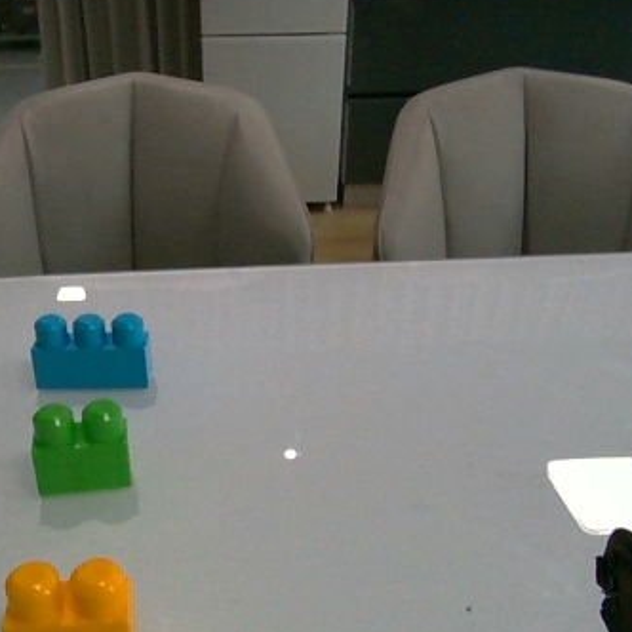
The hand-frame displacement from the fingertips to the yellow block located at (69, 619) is 0.074 metres to the left, 0.216 metres down and 0.182 metres forward.
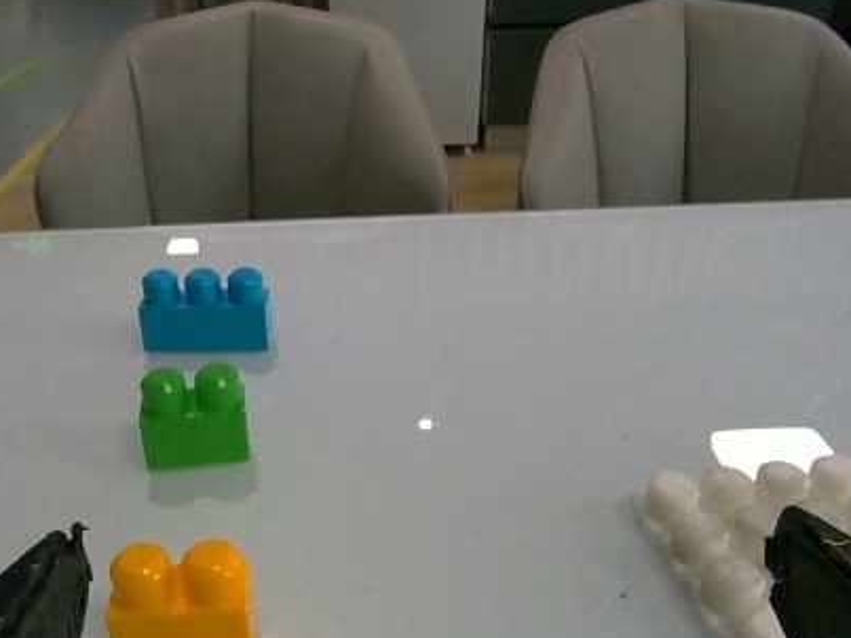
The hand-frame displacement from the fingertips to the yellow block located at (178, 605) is 0.075 metres to the left, 0.215 metres down and 0.183 metres forward.
